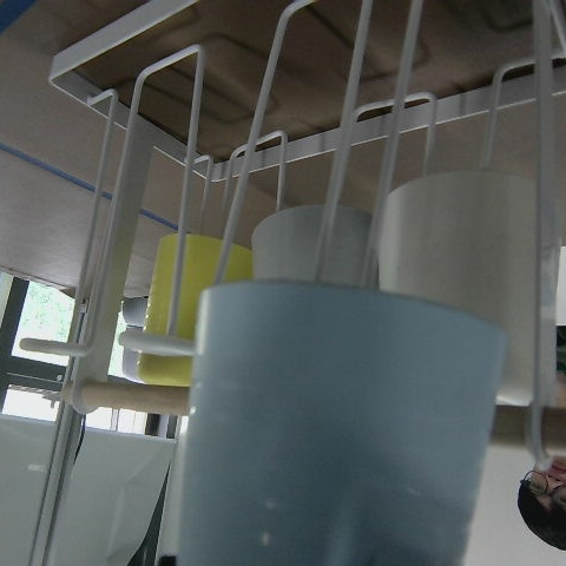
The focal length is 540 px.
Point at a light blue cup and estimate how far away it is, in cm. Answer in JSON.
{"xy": [342, 400], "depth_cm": 10.1}
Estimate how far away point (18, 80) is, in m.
0.316
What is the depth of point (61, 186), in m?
0.459
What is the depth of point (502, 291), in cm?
19.1
